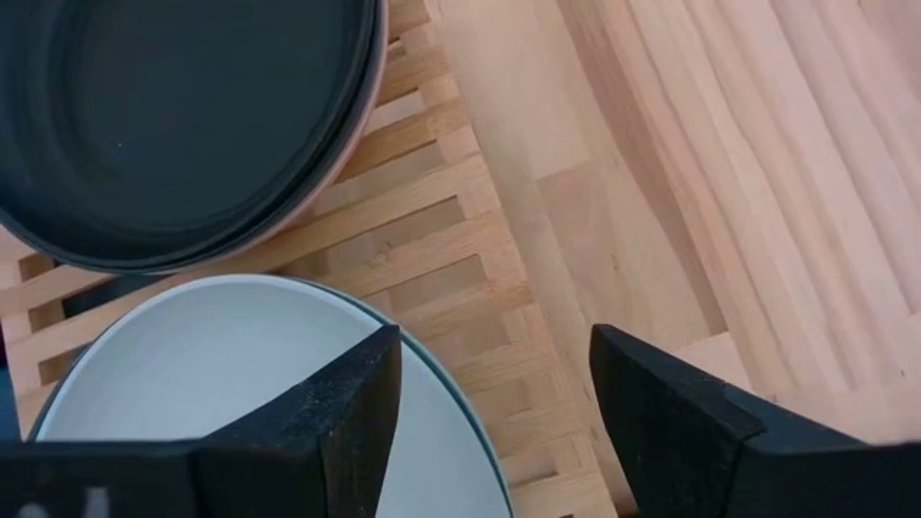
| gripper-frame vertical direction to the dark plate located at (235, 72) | Up. |
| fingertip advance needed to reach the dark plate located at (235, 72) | 11.8 cm. |
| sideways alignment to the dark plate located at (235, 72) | 10.6 cm left. |
